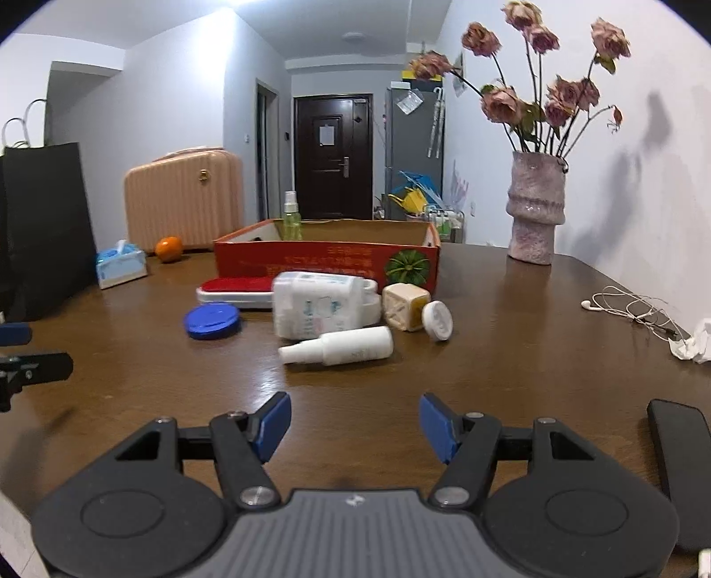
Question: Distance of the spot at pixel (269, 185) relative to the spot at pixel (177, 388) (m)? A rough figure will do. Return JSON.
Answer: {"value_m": 4.20}

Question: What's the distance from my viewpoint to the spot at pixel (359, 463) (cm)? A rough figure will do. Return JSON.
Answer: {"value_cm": 19}

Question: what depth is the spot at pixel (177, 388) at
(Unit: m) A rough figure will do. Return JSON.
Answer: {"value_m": 0.25}

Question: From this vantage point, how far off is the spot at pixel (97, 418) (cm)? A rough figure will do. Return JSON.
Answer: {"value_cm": 21}

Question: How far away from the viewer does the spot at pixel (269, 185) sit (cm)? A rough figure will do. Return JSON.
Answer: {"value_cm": 393}

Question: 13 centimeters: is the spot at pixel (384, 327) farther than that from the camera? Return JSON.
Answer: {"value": true}

